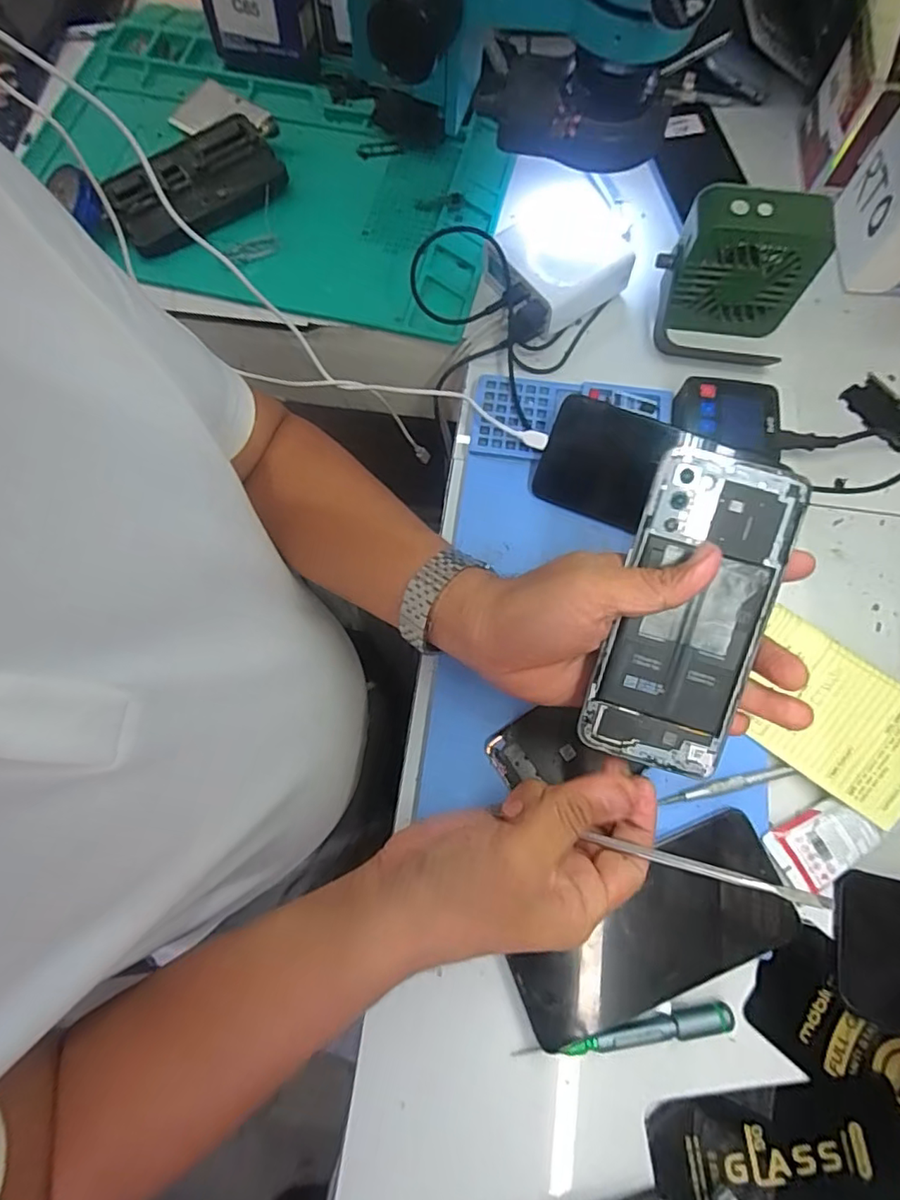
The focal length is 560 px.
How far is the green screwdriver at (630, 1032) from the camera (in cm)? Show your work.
Opposite edges: (545, 1052), (734, 1018)
Actual span across the line of sight ~ 11.0 cm
Span in pixels = sqrt((734 - 545)**2 + (1052 - 1018)**2) = 192 px
Distance from the camera = focal length * actual span / span in pixels = 560 * 11.0 / 192 = 32.1 cm
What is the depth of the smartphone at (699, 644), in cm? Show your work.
Opposite edges: (736, 451), (632, 763)
Actual span across the line of sight ~ 16.5 cm
Span in pixels = sqrt((736 - 632)**2 + (763 - 451)**2) = 329 px
Distance from the camera = focal length * actual span / span in pixels = 560 * 16.5 / 329 = 28.1 cm
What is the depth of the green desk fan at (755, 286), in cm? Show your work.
Opposite edges: (744, 184), (744, 365)
Actual span across the line of sight ~ 13.6 cm
Span in pixels = 365 - 184 = 181 px
Distance from the camera = focal length * actual span / span in pixels = 560 * 13.6 / 181 = 42.1 cm
